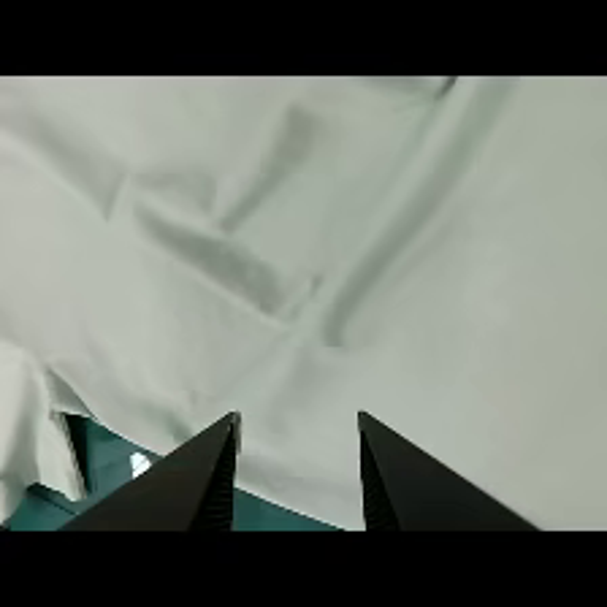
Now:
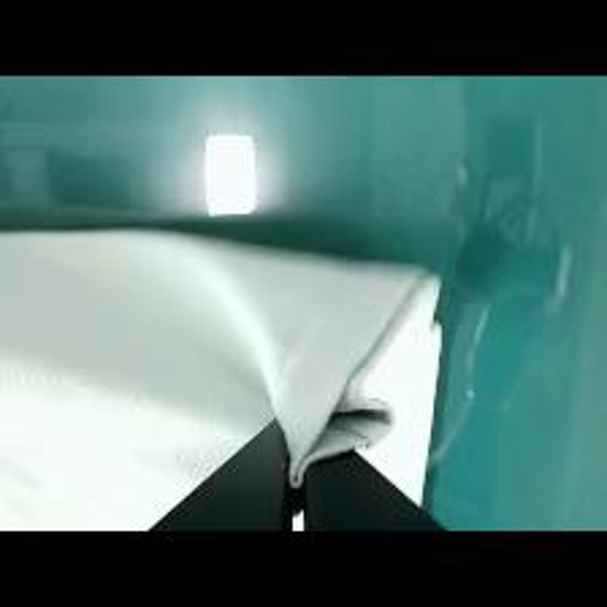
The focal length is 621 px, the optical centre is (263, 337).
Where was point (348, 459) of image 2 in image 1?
on the gripper
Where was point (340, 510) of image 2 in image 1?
on the gripper
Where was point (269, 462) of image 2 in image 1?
on the gripper
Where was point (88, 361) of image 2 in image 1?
out of view
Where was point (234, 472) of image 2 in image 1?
on the gripper
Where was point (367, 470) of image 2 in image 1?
on the gripper
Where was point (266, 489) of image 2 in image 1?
on the gripper
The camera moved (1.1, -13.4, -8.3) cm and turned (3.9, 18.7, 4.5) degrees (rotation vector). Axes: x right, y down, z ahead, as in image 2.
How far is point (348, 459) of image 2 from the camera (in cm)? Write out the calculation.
In image 1: it moves with the camera, so can't triangulate
Estimated depth ≈ 13.3 cm
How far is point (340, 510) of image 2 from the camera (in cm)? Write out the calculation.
In image 1: it moves with the camera, so can't triangulate
Estimated depth ≈ 11.0 cm
